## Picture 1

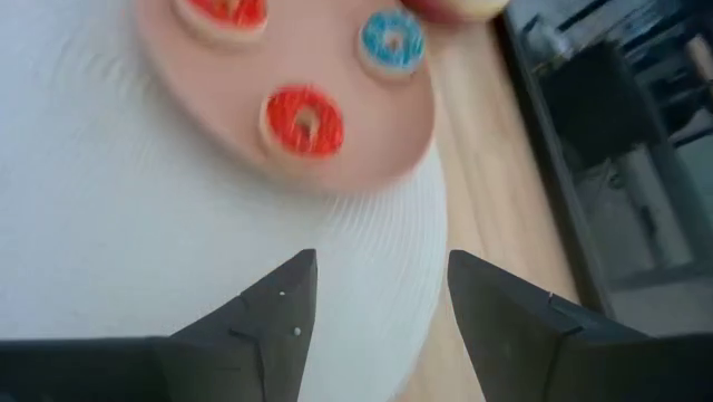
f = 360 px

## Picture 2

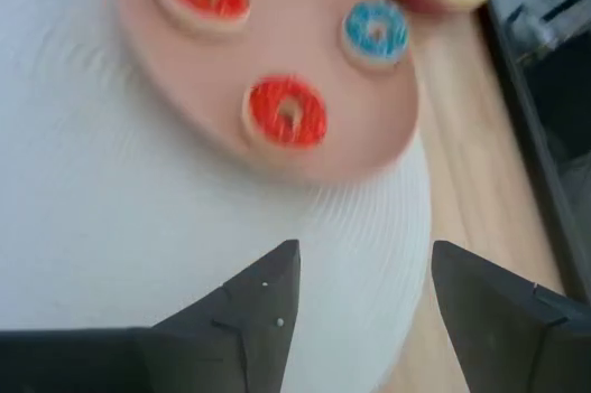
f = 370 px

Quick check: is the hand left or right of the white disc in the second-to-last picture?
right
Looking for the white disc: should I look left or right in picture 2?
left
